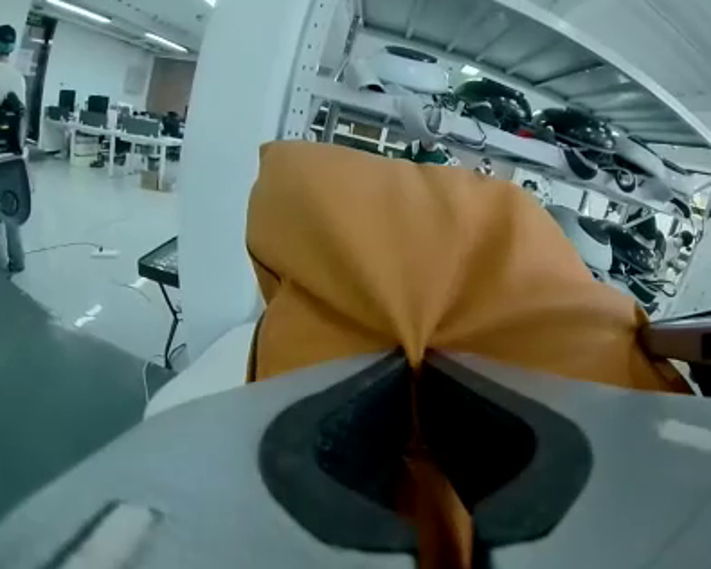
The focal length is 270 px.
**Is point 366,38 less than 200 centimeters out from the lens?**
yes

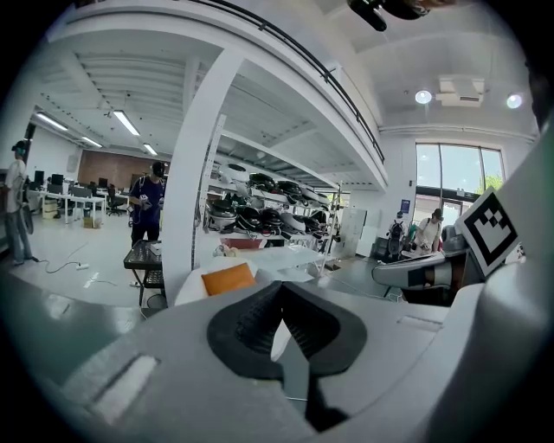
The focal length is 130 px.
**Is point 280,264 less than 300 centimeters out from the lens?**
yes

